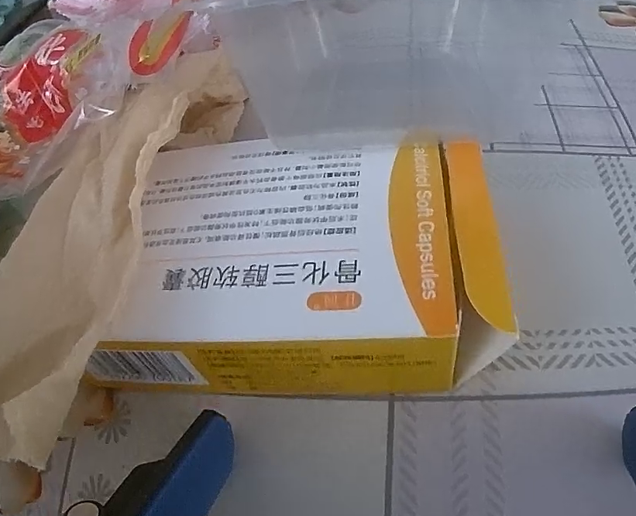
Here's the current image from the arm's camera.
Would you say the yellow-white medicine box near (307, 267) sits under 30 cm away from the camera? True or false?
true
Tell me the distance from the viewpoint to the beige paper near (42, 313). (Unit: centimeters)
~10.8 cm
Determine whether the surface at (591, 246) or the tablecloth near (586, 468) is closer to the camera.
the tablecloth near (586, 468)
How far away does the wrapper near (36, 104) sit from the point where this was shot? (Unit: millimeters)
~141 mm
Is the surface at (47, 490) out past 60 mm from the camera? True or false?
true
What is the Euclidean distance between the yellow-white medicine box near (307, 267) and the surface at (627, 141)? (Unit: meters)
~0.150 m
